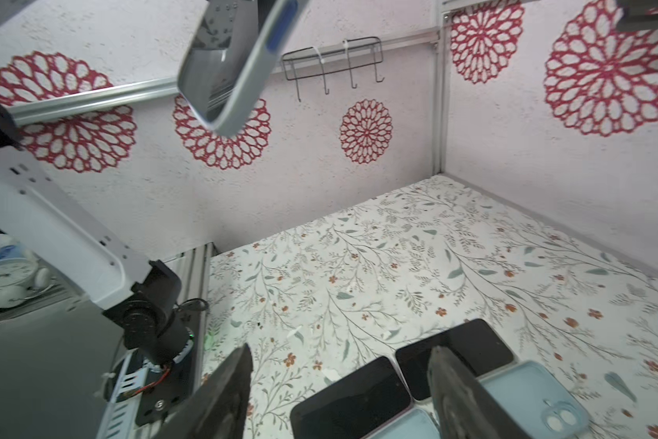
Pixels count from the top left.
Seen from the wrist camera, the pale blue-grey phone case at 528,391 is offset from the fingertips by 22.8 cm right.
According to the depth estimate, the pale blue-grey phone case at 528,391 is 31.7 cm from the camera.
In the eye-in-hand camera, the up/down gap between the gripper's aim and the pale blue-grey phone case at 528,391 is 23.6 cm down.
